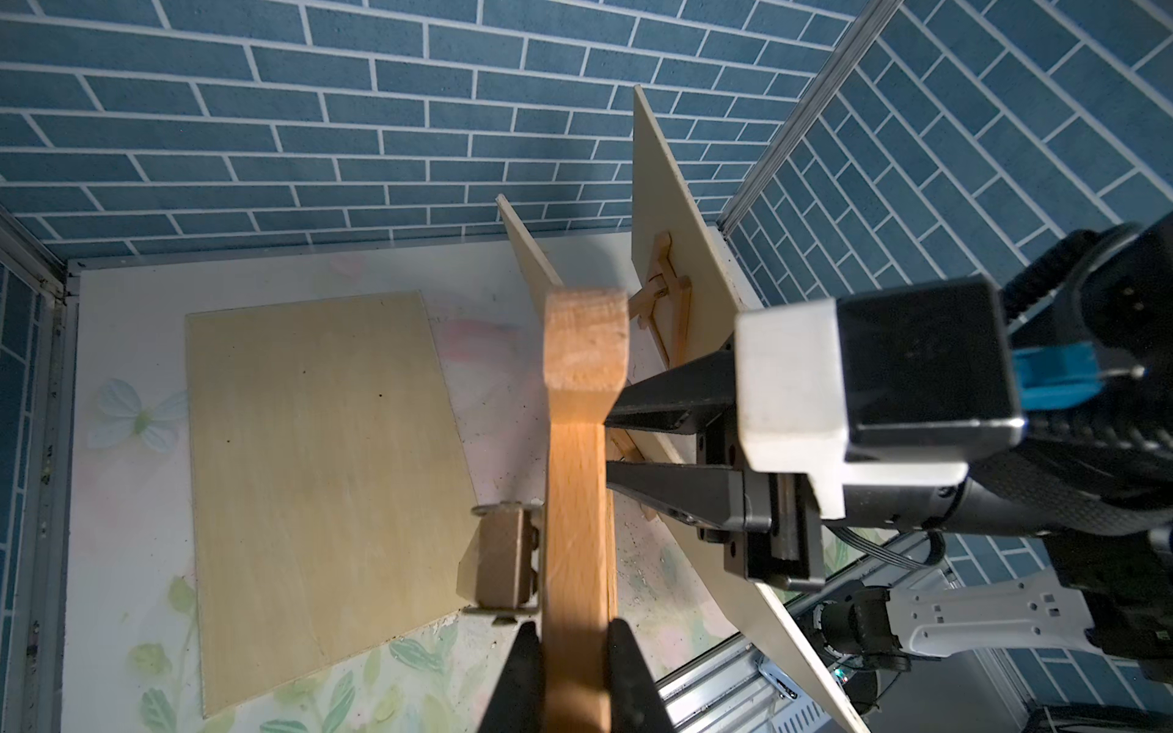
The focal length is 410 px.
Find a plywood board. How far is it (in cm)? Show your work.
Pixel: (332, 484)
Opposite edges: (319, 300), (343, 658)
Apparent size = √((343 − 319)² + (658 − 300)²) = 359 px
Real size ≈ 44.5 cm
Distance = focal length × real size ÷ apparent size = 410 × 44.5 ÷ 359 = 50.8 cm
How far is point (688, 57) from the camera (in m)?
0.636
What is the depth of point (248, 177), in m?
0.554
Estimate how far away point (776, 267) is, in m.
0.948
